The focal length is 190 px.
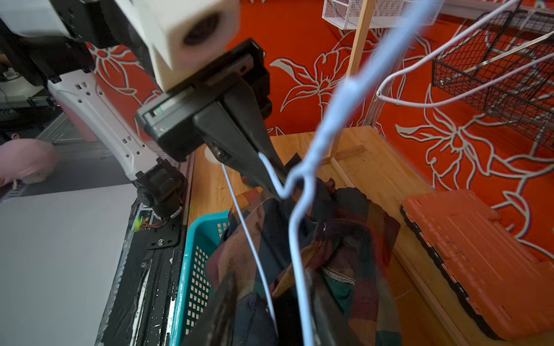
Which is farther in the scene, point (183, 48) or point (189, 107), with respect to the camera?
point (189, 107)

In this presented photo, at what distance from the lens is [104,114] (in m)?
0.35

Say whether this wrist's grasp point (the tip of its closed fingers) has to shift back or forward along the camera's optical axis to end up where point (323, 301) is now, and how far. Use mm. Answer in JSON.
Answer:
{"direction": "back", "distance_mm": 22}

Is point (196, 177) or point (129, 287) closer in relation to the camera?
point (129, 287)

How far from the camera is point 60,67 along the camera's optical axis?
1.016ft

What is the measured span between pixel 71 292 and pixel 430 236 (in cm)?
75.5

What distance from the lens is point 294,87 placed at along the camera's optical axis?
0.70 meters

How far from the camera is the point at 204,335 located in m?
0.06

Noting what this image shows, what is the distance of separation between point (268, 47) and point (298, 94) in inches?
7.39

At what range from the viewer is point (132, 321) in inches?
13.82

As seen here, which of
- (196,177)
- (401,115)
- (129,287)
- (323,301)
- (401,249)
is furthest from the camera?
(401,115)

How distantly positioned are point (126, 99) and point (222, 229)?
530 mm

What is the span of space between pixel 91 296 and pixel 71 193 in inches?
12.42

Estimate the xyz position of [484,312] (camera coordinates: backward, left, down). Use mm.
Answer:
(-341, -374, 235)

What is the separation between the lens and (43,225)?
18.77 inches

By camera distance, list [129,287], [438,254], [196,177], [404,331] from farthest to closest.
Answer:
[196,177]
[438,254]
[129,287]
[404,331]

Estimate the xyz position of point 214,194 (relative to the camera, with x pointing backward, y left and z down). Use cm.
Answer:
(-55.5, 16.2, 6.8)

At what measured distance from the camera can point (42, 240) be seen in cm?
45.1

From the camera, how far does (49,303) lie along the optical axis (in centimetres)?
36.8

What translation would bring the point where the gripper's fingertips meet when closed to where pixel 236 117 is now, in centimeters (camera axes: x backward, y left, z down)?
(-3.8, 2.4, -8.3)

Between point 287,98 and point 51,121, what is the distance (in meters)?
0.96

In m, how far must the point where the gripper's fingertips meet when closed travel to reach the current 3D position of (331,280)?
0.17

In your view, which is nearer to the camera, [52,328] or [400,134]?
[52,328]

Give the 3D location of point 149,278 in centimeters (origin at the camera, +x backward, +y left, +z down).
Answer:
(-40.2, 25.2, 21.1)

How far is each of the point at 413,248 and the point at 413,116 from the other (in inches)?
16.63

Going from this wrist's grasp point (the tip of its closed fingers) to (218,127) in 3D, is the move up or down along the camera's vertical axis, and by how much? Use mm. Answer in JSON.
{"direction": "up", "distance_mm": 76}

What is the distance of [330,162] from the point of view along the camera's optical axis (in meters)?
0.65
